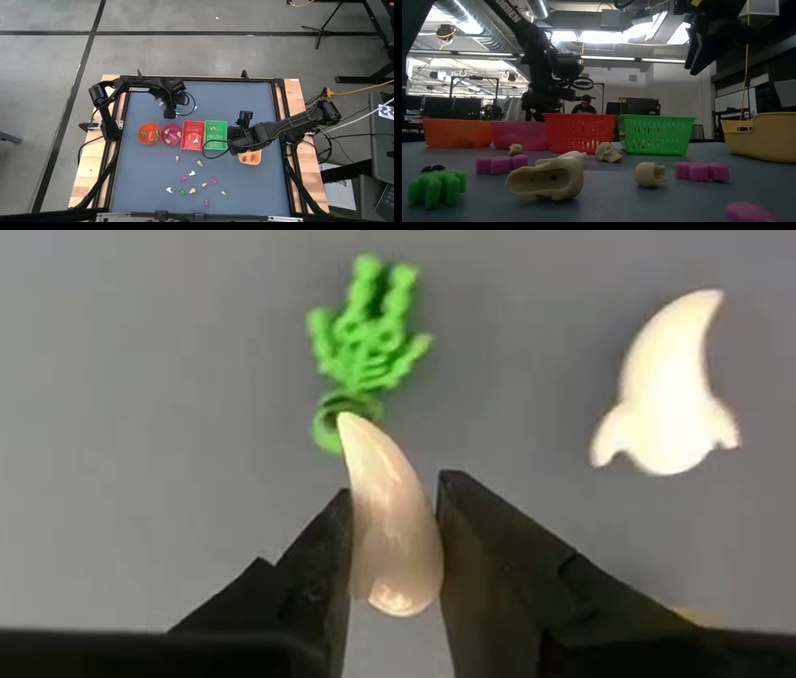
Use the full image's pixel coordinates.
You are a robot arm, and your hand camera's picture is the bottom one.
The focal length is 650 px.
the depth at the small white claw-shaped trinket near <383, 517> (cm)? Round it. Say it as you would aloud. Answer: Nine centimetres.
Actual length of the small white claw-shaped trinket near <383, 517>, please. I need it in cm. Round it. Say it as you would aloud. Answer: Three centimetres.
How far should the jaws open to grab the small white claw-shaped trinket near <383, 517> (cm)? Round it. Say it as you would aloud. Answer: One centimetre.
